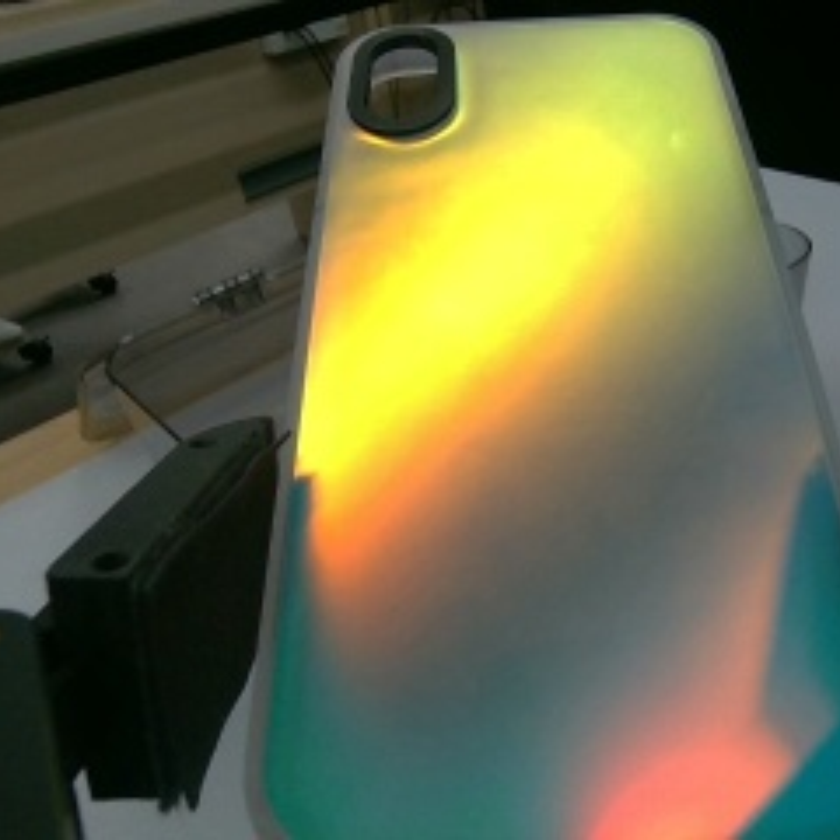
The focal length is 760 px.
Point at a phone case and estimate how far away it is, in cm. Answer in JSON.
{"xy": [579, 638], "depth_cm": 8.0}
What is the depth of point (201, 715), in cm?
7.5
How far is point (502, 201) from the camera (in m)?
0.113
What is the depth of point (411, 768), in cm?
7.6
